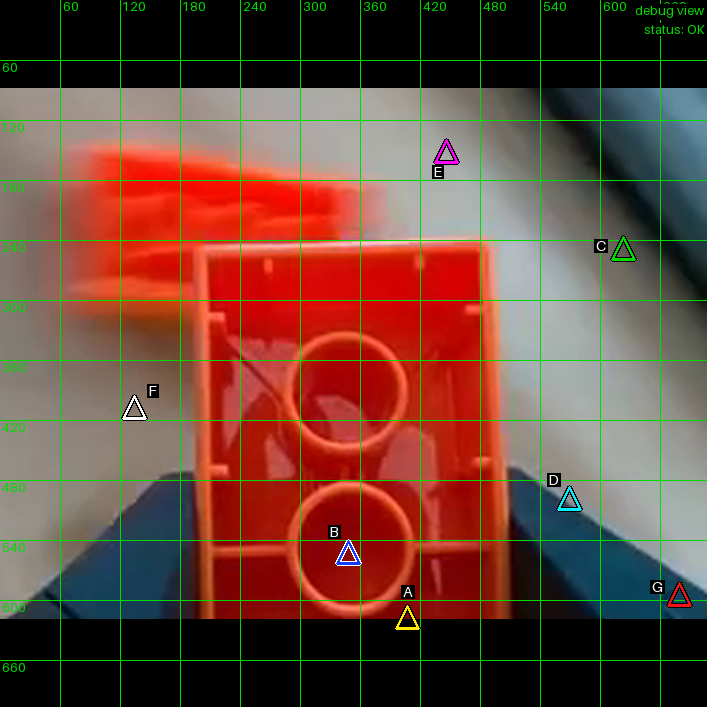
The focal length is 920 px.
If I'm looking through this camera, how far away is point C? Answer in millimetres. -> It's roughly 277 mm from the lens.
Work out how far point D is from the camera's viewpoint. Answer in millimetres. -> Depth: 247 mm.
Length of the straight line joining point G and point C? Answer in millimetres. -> Close to 212 mm.
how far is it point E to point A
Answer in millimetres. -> About 185 mm apart.
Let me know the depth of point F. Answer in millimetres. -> It's roughly 196 mm from the lens.
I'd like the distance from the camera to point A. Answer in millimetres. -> I'd estimate 89 mm.
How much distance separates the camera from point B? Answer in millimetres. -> 91 mm, roughly.
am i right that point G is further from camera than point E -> nope
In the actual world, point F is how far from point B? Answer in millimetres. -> Just about 115 mm.
